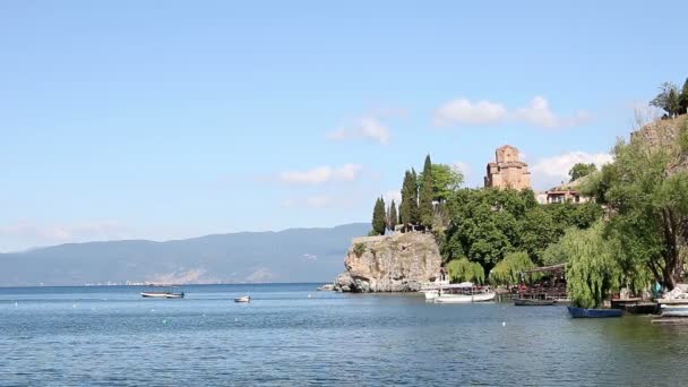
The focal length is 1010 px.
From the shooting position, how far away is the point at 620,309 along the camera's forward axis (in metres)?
76.6

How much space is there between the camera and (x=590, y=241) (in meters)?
74.8

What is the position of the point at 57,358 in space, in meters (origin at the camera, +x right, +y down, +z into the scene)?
(-16.01, 9.19, 56.19)

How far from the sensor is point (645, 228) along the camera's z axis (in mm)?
70625

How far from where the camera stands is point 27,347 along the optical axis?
2525 inches

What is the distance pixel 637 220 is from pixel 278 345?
2675 centimetres

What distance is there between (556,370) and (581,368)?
51.8 inches

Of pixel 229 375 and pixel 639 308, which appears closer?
pixel 229 375

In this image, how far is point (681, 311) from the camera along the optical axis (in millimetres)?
66438

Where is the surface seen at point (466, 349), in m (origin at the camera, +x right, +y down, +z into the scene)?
(6.77, 8.58, 55.50)

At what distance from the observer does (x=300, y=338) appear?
67375 millimetres

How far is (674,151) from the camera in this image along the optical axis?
71375 millimetres

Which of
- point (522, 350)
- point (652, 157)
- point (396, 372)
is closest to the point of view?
point (396, 372)

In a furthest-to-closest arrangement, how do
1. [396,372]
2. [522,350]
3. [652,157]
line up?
[652,157] > [522,350] > [396,372]

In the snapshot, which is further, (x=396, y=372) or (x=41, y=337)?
(x=41, y=337)

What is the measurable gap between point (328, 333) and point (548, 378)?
107ft

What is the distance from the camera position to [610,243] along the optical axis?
73125mm

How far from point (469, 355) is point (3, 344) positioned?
3343 centimetres

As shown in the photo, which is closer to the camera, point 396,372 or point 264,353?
point 396,372

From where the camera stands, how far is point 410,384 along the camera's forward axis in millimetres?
40781

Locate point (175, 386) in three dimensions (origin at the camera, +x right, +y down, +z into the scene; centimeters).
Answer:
(-699, 802, 4188)

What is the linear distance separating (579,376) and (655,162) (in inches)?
1192

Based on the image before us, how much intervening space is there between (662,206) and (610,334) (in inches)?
465
